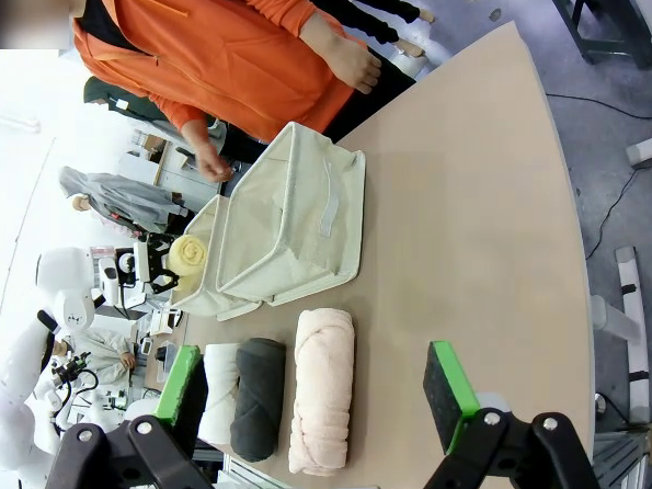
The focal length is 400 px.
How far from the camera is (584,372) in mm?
265

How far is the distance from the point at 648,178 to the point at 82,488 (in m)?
1.31

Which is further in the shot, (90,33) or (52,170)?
(52,170)

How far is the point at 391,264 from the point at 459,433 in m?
0.41

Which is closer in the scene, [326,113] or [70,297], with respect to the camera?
[70,297]

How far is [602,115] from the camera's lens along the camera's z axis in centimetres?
104.1

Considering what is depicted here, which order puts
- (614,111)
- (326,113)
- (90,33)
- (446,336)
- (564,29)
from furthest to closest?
1. (564,29)
2. (614,111)
3. (326,113)
4. (90,33)
5. (446,336)

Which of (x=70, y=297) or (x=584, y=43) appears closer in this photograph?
(x=70, y=297)

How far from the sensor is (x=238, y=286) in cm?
64.8

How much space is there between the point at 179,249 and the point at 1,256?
17.261 feet

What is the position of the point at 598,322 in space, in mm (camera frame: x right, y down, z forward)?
(491, 139, 588)

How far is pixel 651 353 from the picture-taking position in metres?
0.77

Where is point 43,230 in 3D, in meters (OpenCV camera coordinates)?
(-3.967, -0.209, 4.600)

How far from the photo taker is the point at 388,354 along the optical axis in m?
0.47

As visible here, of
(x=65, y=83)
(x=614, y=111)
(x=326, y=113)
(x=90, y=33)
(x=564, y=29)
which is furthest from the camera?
(x=65, y=83)

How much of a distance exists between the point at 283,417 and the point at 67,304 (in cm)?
47.6

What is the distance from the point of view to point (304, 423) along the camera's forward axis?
18.11 inches

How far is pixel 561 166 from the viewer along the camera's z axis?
13.14 inches

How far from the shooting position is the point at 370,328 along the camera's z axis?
50.7cm

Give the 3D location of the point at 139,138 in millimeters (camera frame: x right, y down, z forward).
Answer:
(-2642, -1512, 5101)

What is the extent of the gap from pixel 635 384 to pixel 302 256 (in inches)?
37.49

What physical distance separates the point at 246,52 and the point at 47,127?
586.9 cm

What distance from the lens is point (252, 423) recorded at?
0.59 m
